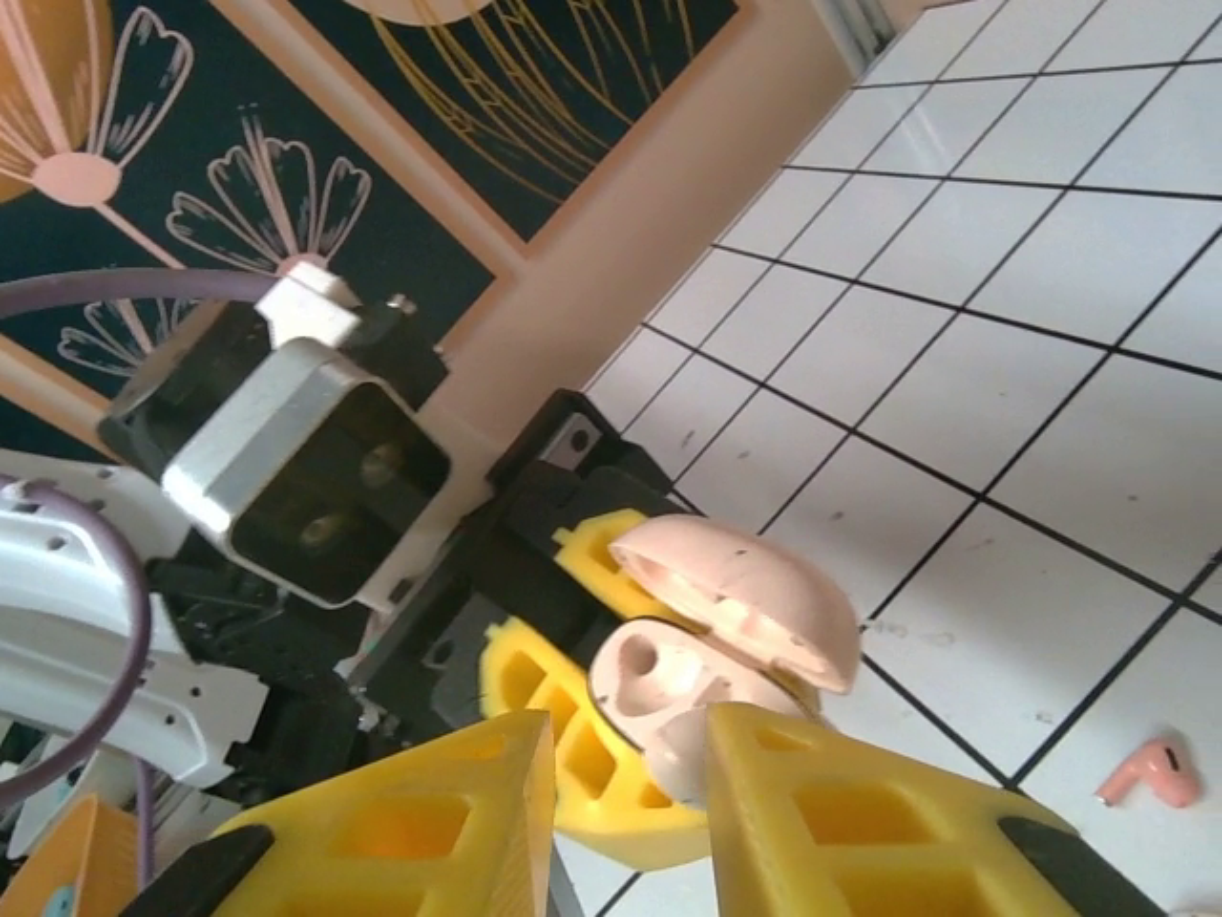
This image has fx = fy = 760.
If the image were rotated 90 degrees counterclockwise, would the lid at x=766, y=602 be above or below the pink earbud at x=1159, y=765?
A) above
B) below
B
Is it true that the pink earbud at x=1159, y=765 is anywhere but the right half of the image?
A) yes
B) no
B
